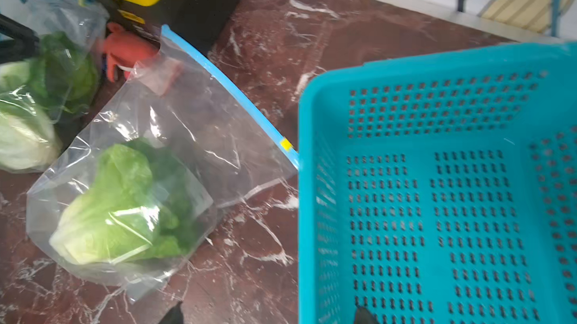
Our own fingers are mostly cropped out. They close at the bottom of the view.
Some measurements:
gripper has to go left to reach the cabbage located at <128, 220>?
yes
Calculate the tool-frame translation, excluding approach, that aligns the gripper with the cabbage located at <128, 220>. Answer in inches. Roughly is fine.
Left by 6 inches, then down by 3 inches.
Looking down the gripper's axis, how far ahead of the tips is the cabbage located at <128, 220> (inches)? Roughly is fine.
6 inches.
